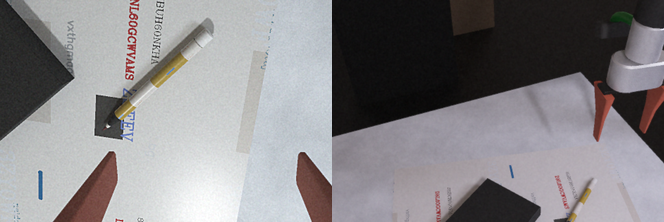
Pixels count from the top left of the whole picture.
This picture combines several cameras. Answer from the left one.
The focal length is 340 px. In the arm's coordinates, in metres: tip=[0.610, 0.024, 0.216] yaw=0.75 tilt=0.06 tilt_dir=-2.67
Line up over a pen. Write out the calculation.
Pen: pixel (160, 76)
Where the gripper would land: (217, 76)
Gap right in the image: about -0.047 m
Gap up in the image: about 0.002 m
Image right, in the arm's axes = (cos(yaw), sin(yaw)) = (cos(0.75), sin(0.75)) = (0.732, 0.682)
Image up, in the arm's axes = (-sin(yaw), cos(yaw)) = (-0.682, 0.732)
Move = gap right * image right + gap up * image up = -0.047 * (0.732, 0.682) + 0.002 * (-0.682, 0.732) = (-0.036, -0.031) m
Target = tip + move = (0.610, 0.024) + (-0.036, -0.031) = (0.574, -0.007) m
Length of the move = sqrt((-0.036)^2 + (-0.031)^2) = 0.048 m
Lined up before moving (within 0.02 m)? 0.048 >= 0.02, so no
